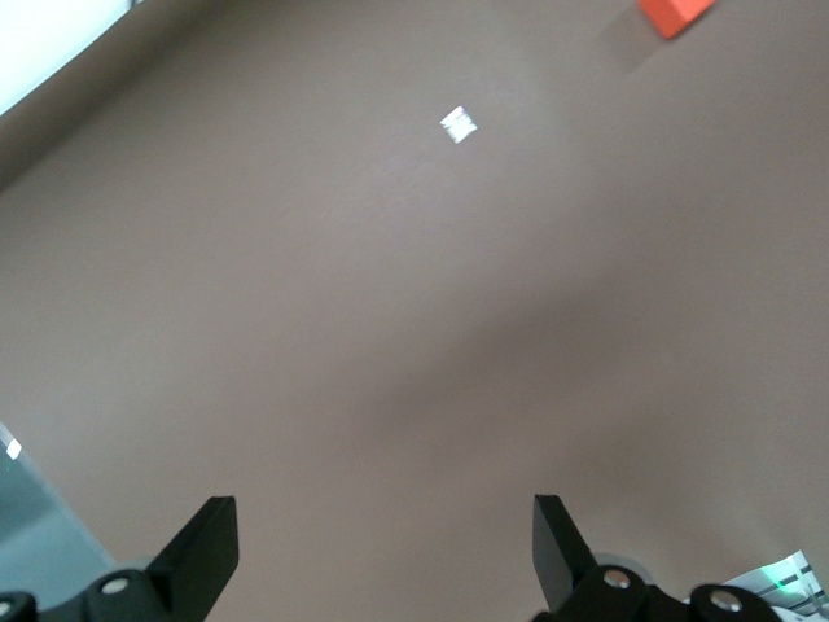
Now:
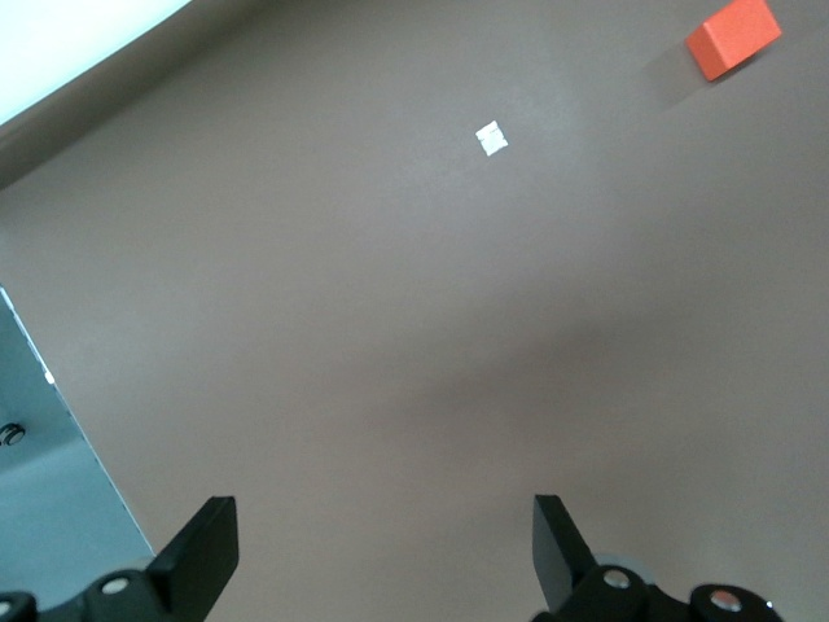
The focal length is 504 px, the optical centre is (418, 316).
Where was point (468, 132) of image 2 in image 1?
[433, 122]
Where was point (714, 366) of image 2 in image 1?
[713, 323]
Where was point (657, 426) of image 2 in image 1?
[667, 394]
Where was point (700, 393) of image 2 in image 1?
[704, 353]
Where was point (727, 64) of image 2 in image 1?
[684, 18]
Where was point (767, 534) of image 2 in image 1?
[789, 484]
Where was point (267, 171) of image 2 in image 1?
[227, 190]
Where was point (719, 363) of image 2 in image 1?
[718, 320]
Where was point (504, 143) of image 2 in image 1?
[472, 127]
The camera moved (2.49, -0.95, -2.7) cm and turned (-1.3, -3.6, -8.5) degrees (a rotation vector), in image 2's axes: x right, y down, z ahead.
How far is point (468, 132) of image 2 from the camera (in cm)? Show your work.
Match in image 1: (433, 122)
Lens distortion: small
With the camera's turn undone = (433, 122) rotated by (1.3, 3.6, 8.5) degrees = (495, 114)
Disparity in x = 495 - 468 = 27 px
Pixels from centre = 495 - 418 = 77 px
Depth = (focal length · move right - pixels from centre · move ahead) / disparity = (504 · 2.49 - 77 · (-2.7)) / 27 = (1254.96 - (-207.9)) / 27 = 1462.86 / 27 = 54.2 cm
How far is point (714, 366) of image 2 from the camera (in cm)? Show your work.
Match in image 1: (713, 323)
Lens distortion: small
With the camera's turn undone = (713, 323) rotated by (1.3, 3.6, 8.5) degrees = (753, 359)
Disparity in x = 753 - 714 = 39 px
Pixels from centre = 753 - 418 = 335 px
Depth = (focal length · move right - pixels from centre · move ahead) / disparity = (504 · 2.49 - 335 · (-2.7)) / 39 = (1254.96 - (-904.5)) / 39 = 2159.46 / 39 = 55.4 cm
